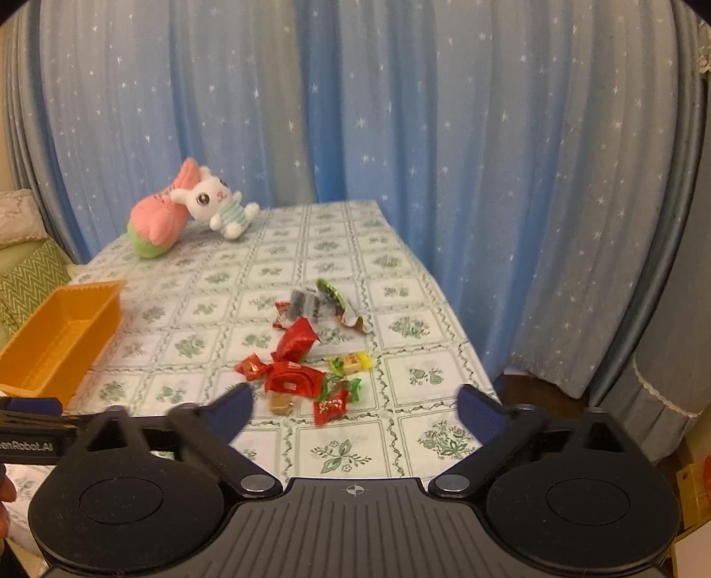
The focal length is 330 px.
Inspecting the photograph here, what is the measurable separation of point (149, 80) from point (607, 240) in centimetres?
159.5

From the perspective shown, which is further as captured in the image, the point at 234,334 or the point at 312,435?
the point at 234,334

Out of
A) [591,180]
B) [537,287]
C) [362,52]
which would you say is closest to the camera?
[362,52]

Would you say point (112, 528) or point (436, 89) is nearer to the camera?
point (112, 528)

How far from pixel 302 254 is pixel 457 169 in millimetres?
518

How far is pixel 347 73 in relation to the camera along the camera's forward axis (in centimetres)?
72.6

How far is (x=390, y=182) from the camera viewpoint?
2.908ft

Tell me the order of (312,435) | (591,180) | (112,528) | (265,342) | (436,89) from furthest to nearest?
(591,180) > (436,89) > (265,342) > (312,435) > (112,528)

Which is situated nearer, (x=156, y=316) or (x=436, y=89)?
(x=156, y=316)

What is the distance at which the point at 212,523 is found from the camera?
1.72 inches

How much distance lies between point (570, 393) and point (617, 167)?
36.31 inches

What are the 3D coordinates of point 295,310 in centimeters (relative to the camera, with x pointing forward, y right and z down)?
(43.9, -7.8, 0.3)

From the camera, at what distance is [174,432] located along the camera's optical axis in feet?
0.242

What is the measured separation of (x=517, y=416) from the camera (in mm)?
85

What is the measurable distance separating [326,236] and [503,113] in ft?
1.853

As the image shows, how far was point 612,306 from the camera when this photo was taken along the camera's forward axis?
35.57 inches

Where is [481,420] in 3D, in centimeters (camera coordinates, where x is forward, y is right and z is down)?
(10.7, 4.5, 3.9)

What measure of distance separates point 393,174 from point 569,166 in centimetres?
54.9

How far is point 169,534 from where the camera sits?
38 mm

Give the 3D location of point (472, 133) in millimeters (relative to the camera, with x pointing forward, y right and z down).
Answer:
(766, 316, -468)

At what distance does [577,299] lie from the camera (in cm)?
101.0

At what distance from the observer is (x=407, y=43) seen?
668mm

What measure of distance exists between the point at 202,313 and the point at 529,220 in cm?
87.0
